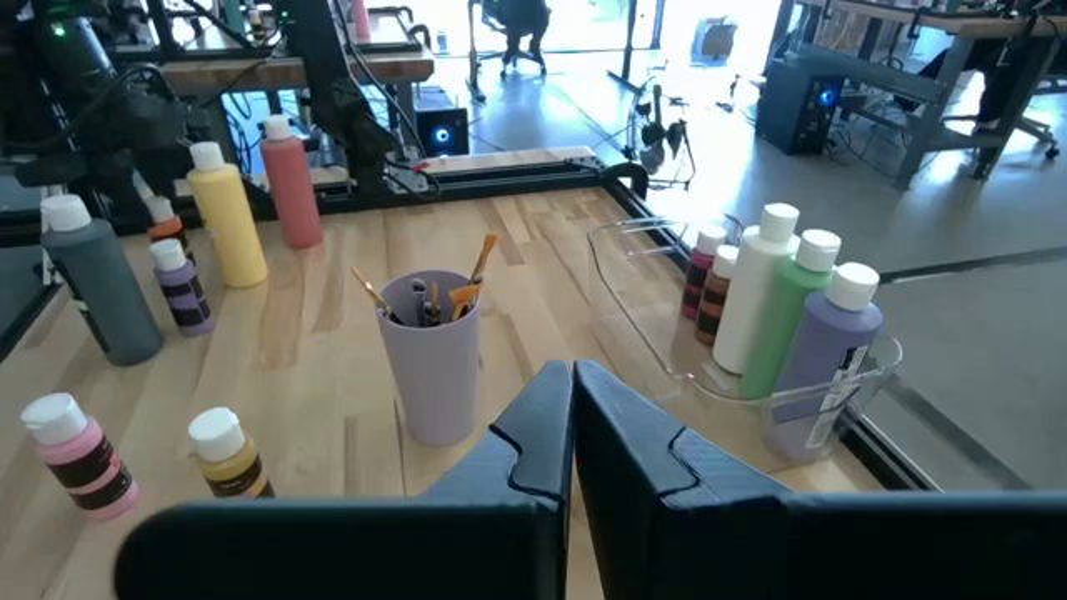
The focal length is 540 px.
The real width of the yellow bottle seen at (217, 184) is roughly 1.9 inches.
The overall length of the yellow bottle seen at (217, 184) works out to 6.3 inches.
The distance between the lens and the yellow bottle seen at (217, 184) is 22.0 inches.
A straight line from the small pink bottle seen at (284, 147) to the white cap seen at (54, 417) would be 15.4 inches long.
